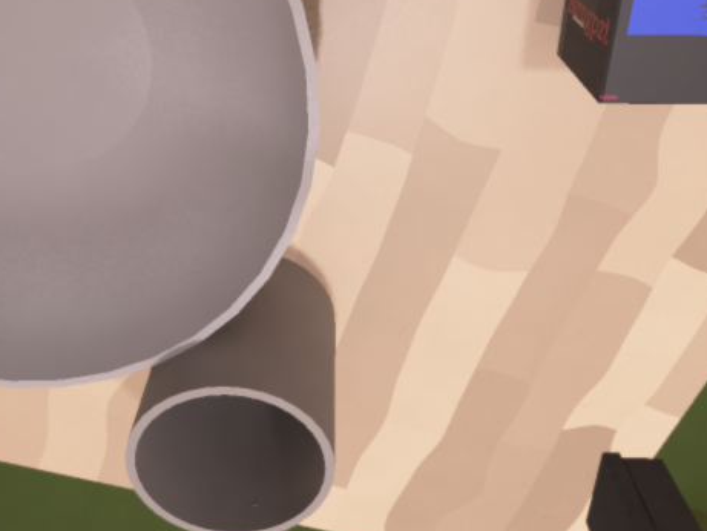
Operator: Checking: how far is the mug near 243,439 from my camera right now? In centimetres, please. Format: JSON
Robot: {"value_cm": 29.8}
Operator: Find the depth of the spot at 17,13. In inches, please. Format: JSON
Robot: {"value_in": 9.6}
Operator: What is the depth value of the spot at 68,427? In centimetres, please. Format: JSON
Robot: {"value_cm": 34.1}
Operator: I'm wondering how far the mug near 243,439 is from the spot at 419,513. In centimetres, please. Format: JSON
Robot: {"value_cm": 11.6}
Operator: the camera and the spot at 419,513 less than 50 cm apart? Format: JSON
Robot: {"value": true}
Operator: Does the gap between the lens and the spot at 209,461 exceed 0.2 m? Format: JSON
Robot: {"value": true}
